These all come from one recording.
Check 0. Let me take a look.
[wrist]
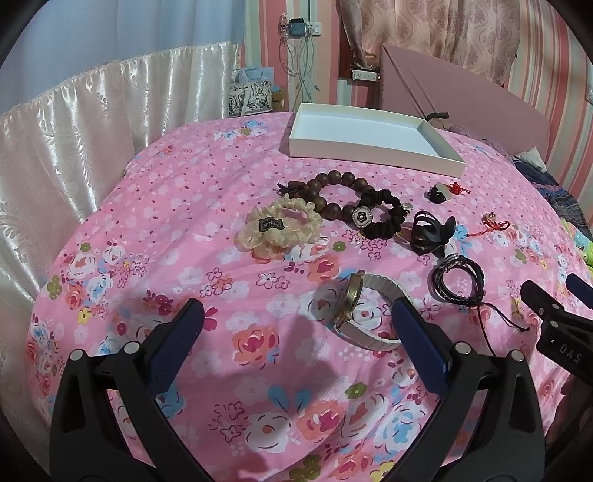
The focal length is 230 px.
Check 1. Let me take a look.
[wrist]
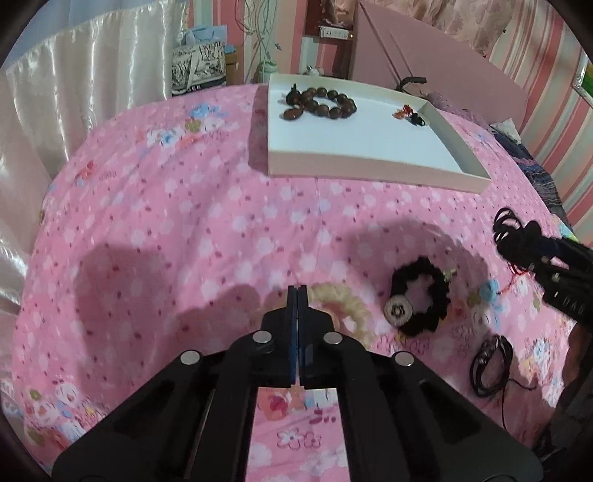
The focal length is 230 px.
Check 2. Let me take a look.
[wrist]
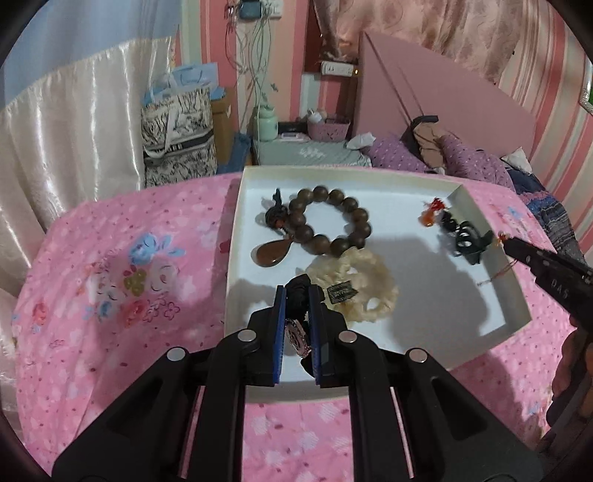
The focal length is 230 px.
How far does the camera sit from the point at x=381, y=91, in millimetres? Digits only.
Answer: 827
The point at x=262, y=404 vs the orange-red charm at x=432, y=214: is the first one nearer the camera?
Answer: Yes
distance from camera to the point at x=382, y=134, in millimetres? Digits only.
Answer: 976
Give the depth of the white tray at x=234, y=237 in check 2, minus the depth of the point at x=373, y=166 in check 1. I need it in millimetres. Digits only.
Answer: -31
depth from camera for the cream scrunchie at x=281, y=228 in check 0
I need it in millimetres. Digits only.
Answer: 234
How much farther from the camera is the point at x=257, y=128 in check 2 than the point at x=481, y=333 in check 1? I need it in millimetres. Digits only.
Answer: 784
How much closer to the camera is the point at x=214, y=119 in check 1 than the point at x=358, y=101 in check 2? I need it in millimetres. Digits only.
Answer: 586
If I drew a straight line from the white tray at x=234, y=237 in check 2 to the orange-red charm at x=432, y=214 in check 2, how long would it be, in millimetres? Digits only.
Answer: 253
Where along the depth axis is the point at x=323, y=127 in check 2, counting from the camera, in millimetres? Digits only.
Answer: 955
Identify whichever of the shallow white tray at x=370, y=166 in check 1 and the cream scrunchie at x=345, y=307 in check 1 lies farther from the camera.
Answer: shallow white tray
